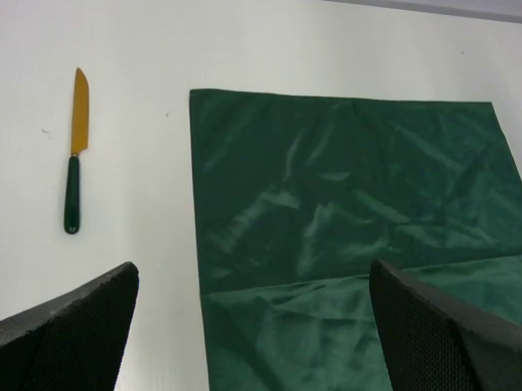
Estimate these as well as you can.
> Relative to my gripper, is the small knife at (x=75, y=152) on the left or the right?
Left
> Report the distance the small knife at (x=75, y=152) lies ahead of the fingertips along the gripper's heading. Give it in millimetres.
231 mm
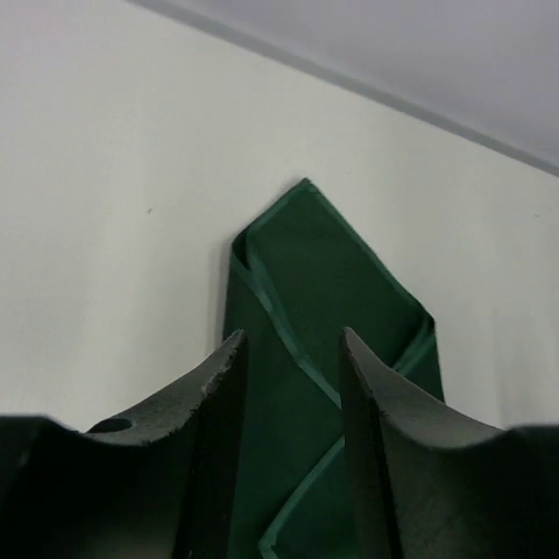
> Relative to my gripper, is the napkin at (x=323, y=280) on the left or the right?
Right
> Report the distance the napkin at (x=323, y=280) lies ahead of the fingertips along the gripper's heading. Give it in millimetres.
194 mm
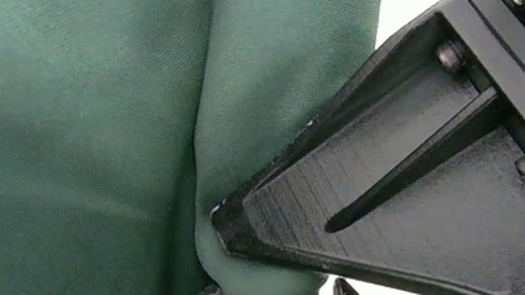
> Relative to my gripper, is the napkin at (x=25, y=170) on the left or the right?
Left
